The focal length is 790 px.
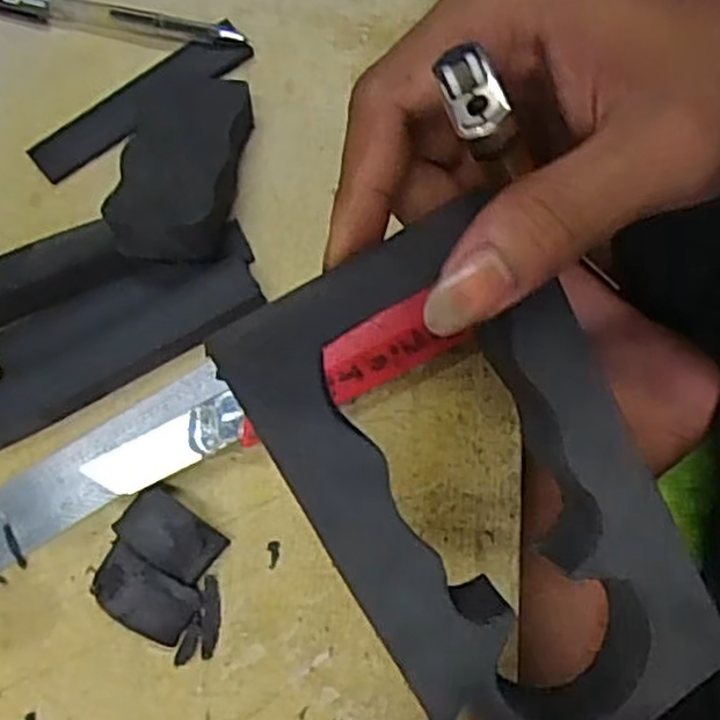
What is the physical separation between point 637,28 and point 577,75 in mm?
16

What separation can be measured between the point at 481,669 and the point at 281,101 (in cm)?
26.4

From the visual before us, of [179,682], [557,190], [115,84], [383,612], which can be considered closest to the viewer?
[557,190]

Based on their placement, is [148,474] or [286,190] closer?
[148,474]

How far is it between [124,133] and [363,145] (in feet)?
0.670

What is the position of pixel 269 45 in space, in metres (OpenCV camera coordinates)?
(-0.042, -0.148, 0.371)

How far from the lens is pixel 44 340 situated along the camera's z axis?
1.082 ft

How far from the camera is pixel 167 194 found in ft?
1.030

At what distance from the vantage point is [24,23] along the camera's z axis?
0.384 metres

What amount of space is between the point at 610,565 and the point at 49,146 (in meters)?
0.300

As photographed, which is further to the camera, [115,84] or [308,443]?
[115,84]

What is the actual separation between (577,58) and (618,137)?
0.077 ft

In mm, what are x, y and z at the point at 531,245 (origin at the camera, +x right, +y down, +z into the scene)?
(37, -25, 170)

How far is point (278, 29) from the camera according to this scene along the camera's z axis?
1.223 ft

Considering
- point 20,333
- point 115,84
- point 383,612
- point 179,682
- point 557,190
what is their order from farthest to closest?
1. point 115,84
2. point 20,333
3. point 179,682
4. point 383,612
5. point 557,190

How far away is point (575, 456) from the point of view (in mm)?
199

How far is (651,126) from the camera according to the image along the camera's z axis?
168 millimetres

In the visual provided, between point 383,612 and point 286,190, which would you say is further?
point 286,190

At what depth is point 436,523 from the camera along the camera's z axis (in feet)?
0.993

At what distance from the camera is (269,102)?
36.3cm

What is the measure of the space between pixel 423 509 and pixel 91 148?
0.217m

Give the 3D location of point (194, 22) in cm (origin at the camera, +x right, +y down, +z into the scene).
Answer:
(-7.7, -15.7, 36.7)

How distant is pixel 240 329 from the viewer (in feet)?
0.585
